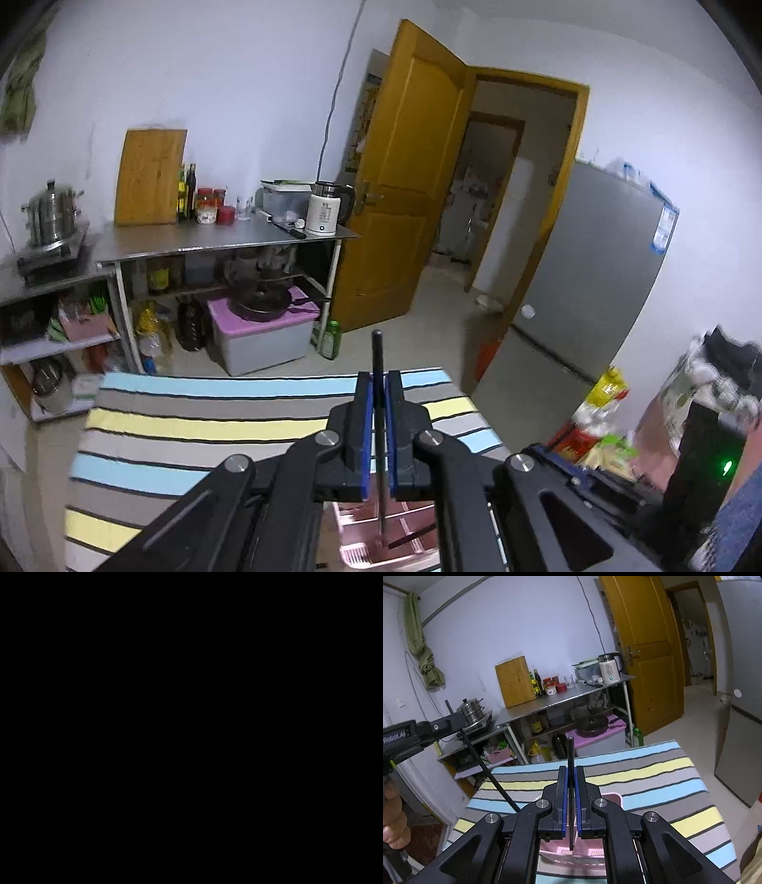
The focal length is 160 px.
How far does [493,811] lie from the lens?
0.418 m

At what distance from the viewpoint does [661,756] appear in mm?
454

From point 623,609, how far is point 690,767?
4.606 ft

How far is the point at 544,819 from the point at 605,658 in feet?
4.278

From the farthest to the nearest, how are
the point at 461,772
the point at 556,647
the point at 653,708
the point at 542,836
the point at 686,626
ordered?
1. the point at 686,626
2. the point at 653,708
3. the point at 556,647
4. the point at 461,772
5. the point at 542,836

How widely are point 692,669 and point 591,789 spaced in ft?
12.149

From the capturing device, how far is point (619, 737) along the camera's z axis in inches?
56.65

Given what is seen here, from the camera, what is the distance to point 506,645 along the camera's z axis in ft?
4.330

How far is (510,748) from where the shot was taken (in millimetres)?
1245

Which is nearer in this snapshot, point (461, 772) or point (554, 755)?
point (461, 772)

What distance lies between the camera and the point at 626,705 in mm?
1394

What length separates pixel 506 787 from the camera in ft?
1.708

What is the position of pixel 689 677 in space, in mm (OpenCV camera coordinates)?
(2322, -1043, 2518)

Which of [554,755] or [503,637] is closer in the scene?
[503,637]

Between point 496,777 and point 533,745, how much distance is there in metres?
1.015

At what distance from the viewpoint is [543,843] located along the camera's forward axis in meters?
0.241

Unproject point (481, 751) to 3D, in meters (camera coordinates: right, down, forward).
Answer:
(-0.809, 0.186, 1.291)

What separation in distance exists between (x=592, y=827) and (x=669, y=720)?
6.724ft

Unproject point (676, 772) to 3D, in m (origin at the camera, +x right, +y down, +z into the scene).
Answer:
(0.285, 0.115, 0.371)

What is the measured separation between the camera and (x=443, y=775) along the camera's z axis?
1.063 meters

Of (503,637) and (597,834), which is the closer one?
(597,834)

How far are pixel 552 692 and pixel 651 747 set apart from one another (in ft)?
3.675

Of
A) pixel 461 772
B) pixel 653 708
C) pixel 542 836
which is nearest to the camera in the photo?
pixel 542 836
